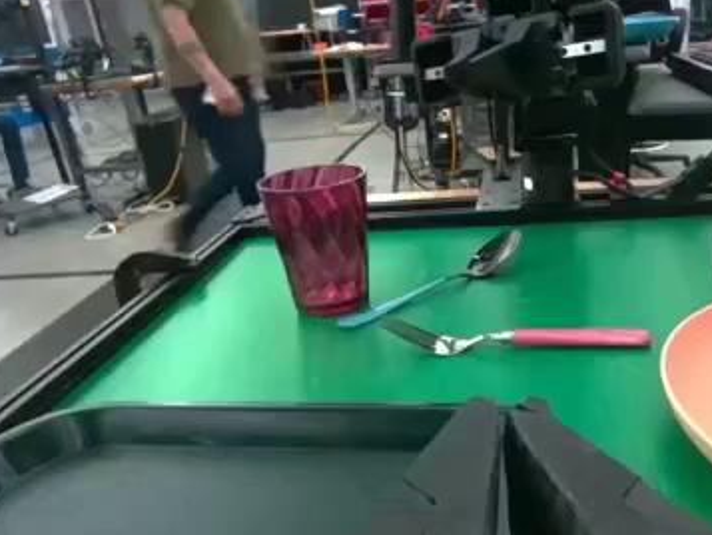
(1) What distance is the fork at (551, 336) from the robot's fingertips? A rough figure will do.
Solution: 342 mm
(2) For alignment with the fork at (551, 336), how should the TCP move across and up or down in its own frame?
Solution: Right by 65 mm, then down by 112 mm
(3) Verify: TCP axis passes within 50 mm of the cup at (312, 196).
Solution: No
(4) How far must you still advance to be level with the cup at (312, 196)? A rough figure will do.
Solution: 360 mm
